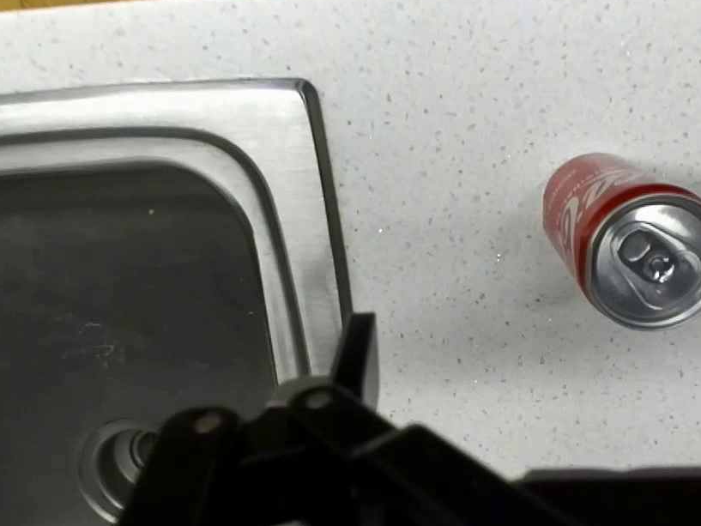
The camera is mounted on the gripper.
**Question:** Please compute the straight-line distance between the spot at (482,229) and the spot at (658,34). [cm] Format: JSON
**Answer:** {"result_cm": 13.4}

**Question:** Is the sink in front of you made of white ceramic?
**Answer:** No, the sink is made of silver-coloured metal.

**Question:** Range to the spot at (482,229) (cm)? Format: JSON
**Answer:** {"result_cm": 34.7}

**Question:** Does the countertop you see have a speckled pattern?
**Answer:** Yes, it's speckled.

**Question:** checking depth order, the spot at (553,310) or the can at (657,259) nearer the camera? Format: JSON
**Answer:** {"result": "can at (657,259)"}

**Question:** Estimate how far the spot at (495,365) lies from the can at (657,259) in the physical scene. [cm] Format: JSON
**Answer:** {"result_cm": 15.8}

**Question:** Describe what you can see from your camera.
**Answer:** I'm looking down at a light speckled countertop with a metal sink set into it on the left, its drain partly visible. A red soda can with a silver top stands on the counter to the right. My dark gripper is at the bottom of the view.

